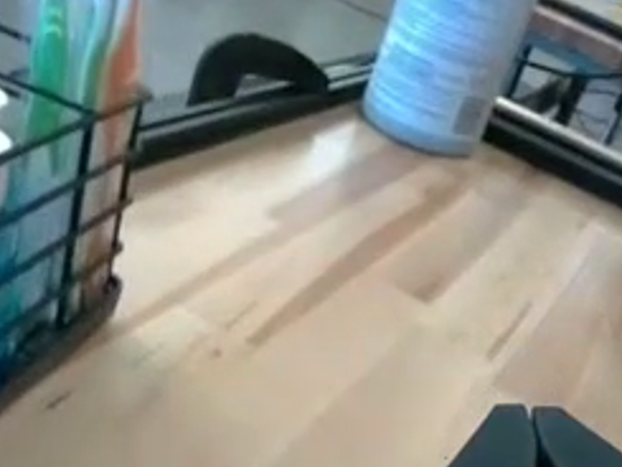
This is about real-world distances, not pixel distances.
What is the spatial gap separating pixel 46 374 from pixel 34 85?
10.2 centimetres

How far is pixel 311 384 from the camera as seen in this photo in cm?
35.1

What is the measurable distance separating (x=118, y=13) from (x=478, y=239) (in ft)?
0.994

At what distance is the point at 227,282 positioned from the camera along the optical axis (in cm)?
40.0

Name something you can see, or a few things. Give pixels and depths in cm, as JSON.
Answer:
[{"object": "table", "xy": [371, 384], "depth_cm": 36.2}]

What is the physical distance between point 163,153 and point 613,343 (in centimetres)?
28.3

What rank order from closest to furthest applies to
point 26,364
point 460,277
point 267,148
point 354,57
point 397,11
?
point 26,364, point 460,277, point 267,148, point 397,11, point 354,57

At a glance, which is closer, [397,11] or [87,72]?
[87,72]

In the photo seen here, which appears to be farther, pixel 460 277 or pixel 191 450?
pixel 460 277

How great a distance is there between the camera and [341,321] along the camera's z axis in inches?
15.74

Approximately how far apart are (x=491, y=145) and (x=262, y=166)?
10.41 inches

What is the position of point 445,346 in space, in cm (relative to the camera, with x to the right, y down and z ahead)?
(6.8, 5.7, 40.8)

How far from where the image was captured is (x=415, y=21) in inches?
25.53

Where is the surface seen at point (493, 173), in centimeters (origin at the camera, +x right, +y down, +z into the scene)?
(14.8, -4.8, 65.4)

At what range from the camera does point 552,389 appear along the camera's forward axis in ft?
1.311

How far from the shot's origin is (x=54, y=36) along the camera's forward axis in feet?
0.949

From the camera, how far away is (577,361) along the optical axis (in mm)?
431

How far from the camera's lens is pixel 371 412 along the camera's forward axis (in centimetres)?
34.4
